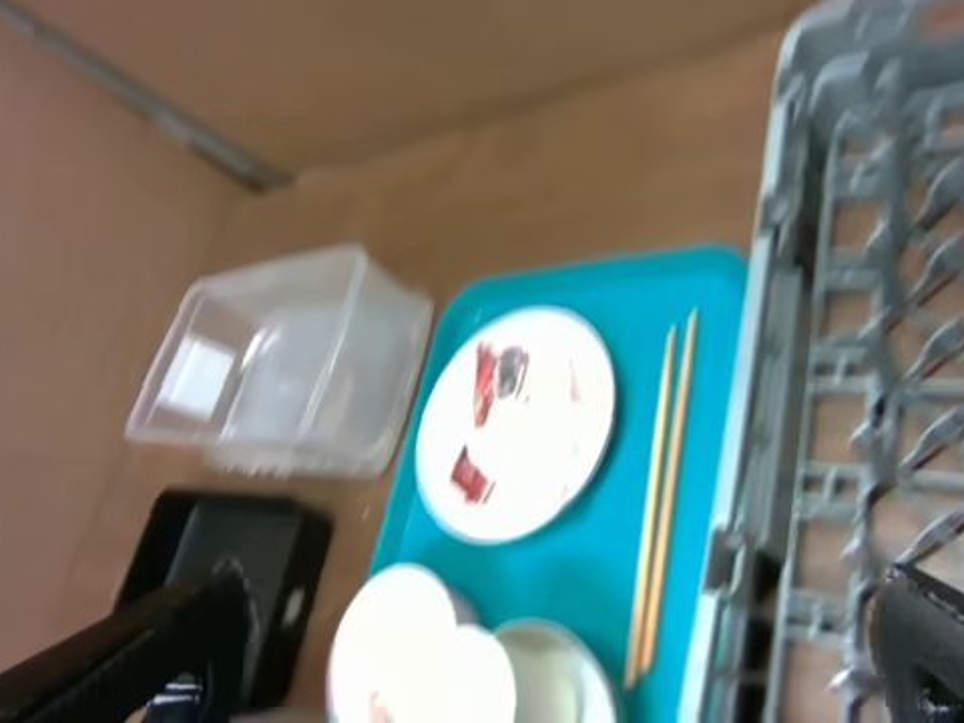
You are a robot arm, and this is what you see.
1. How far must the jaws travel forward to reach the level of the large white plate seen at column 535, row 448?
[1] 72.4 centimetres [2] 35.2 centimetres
[2]
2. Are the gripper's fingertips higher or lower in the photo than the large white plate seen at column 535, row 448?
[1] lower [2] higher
[1]
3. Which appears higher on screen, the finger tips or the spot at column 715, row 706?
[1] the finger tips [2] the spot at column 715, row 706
[1]
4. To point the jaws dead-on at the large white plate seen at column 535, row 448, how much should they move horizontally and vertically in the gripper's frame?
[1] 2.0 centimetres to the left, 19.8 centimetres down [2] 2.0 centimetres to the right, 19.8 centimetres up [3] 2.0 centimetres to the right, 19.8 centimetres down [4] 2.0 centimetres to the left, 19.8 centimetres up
[1]
